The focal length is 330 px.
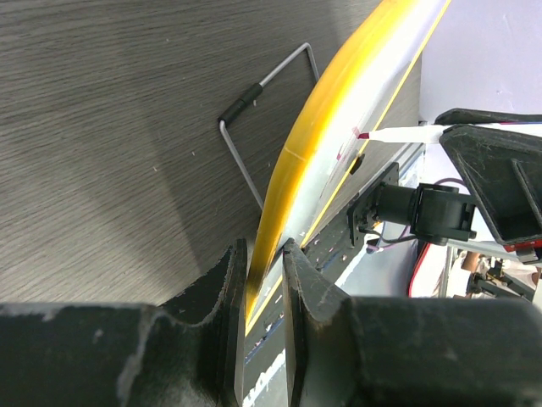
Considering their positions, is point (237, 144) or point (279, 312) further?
point (279, 312)

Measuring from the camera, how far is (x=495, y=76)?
0.625 meters

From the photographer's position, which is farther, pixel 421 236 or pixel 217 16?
pixel 421 236

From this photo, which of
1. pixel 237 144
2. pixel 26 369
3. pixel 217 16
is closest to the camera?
pixel 26 369

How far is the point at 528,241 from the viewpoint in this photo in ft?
0.618

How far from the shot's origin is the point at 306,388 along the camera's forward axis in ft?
0.228

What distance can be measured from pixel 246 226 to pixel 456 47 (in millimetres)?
594

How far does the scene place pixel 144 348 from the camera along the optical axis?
3.1 centimetres

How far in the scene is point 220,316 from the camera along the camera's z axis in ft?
0.219

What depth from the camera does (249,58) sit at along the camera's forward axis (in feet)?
0.919

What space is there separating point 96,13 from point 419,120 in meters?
0.710

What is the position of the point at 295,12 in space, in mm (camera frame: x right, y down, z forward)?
(22, -185, 316)

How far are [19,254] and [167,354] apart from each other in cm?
18.4

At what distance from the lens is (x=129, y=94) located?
204 mm

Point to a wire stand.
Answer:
[240,103]

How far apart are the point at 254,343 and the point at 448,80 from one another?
2.088 feet

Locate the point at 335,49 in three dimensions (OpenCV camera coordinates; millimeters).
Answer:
(75, -183, 389)

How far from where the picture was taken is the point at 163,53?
217mm
